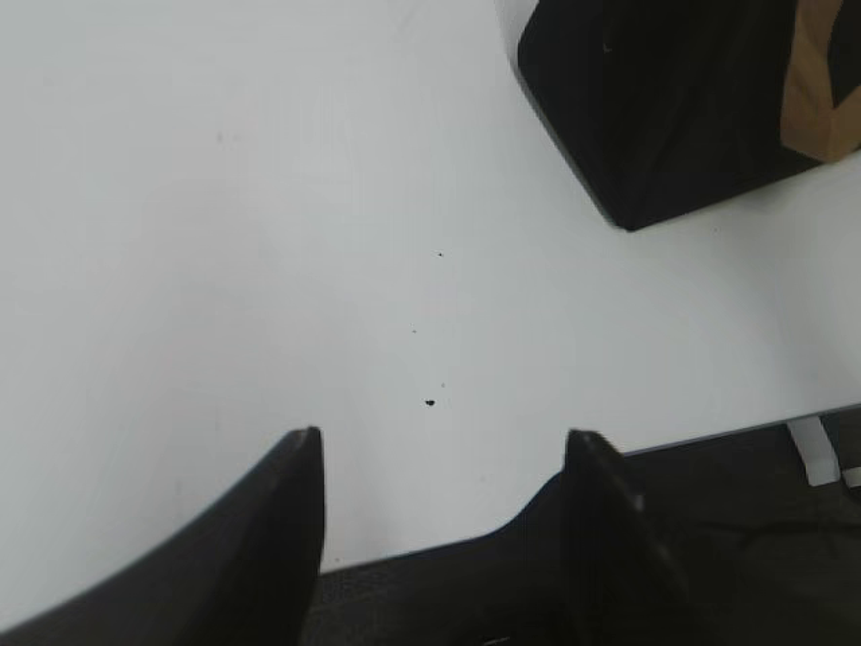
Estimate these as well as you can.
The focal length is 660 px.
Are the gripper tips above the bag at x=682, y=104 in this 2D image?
No.
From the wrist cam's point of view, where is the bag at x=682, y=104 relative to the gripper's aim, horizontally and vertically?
Right 4.7 inches; up 1.9 inches.
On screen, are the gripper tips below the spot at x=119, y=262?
Yes.
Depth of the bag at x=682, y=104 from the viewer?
Approximately 12.8 inches.
